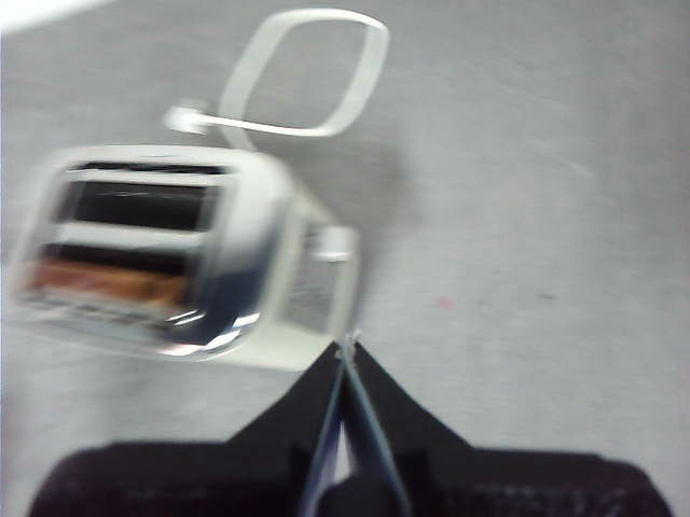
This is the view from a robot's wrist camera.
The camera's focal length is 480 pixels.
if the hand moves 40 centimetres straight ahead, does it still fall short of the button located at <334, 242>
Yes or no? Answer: No.
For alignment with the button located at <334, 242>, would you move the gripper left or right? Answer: left
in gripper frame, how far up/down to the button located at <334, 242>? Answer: Down by 4.9 centimetres.
